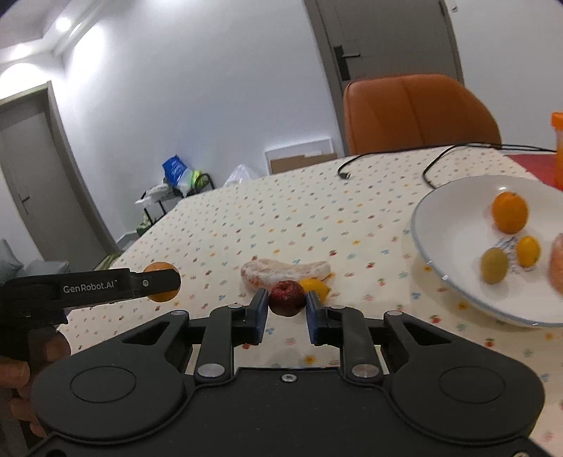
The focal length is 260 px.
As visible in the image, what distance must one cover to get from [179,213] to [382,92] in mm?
554

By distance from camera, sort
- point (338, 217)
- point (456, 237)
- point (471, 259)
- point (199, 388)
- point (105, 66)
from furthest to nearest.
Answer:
point (105, 66)
point (338, 217)
point (456, 237)
point (471, 259)
point (199, 388)

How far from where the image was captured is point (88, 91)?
5.413ft

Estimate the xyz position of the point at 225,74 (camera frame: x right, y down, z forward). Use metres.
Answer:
(-0.430, -1.066, 1.492)

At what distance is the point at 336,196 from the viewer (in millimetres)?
372

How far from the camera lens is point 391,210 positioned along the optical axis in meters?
0.300

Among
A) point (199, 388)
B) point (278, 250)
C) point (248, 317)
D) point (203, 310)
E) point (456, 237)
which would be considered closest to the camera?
point (199, 388)

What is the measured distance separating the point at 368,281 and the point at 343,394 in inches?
6.83

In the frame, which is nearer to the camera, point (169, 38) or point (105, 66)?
point (169, 38)

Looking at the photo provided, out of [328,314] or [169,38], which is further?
[169,38]

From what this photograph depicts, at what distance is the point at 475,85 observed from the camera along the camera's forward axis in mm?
1054

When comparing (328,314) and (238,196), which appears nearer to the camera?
(328,314)

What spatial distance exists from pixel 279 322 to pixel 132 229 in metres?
2.761

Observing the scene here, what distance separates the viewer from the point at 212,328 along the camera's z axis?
7.9 centimetres

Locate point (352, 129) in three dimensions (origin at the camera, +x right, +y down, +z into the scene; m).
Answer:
(0.136, -0.223, 0.525)

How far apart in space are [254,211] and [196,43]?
67.43 inches

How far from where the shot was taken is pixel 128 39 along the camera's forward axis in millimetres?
1371

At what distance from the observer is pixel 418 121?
0.589m

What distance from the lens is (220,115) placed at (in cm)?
166.0

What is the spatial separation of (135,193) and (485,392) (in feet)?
8.619

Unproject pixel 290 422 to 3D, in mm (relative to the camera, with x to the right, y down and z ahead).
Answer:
(0, 37, 42)

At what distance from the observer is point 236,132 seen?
67.16 inches

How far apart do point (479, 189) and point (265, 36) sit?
1.654 metres
